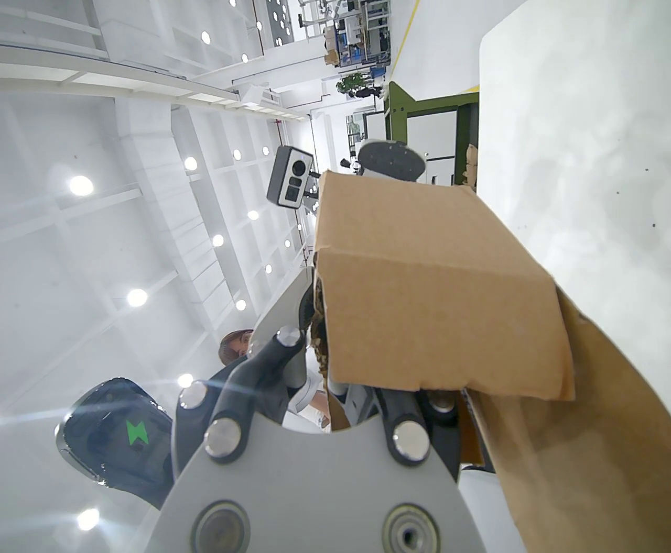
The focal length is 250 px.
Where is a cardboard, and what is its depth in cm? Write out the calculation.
Pixel: (434, 298)
Edges: (318, 277), (555, 293)
Size in pixels = sqrt((555 - 318)^2 + (293 - 277)^2) = 238 px
True size: about 6.8 cm
Distance = focal length * true size / size in pixels = 250 * 6.8 / 238 = 7.1 cm
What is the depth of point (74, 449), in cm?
36.2
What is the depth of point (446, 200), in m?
0.11
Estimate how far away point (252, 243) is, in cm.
581.6
